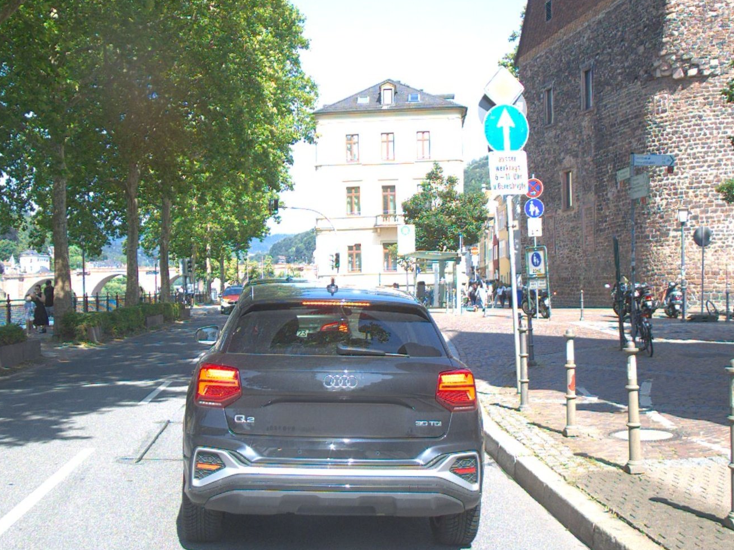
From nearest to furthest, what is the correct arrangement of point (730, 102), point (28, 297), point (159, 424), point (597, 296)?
point (159, 424) < point (730, 102) < point (28, 297) < point (597, 296)

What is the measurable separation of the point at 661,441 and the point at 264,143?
102ft

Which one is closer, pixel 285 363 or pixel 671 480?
pixel 285 363

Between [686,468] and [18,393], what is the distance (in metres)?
10.6

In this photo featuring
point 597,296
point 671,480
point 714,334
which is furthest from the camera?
point 597,296

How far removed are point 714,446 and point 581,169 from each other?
137 feet

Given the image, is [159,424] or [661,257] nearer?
[159,424]

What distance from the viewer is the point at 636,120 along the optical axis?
139 feet

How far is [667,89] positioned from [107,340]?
26.7 meters

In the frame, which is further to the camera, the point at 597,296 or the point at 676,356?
the point at 597,296

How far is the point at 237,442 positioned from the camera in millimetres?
4817

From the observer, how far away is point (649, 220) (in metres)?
41.5

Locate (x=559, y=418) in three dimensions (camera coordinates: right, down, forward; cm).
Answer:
(188, 134, 901)

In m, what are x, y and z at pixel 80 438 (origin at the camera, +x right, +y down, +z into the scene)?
(-2.90, 1.58, 9.04)

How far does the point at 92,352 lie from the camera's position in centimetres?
2343

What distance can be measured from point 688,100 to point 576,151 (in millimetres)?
8990

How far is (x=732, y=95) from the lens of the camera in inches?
796

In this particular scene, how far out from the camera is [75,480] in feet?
22.9

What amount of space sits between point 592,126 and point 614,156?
2.82 m

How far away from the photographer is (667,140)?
4072 centimetres

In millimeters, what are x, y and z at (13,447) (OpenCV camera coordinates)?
(-3438, 1604, 8612)

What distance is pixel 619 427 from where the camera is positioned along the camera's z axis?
8468mm

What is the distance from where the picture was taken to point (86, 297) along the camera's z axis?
41.5 metres
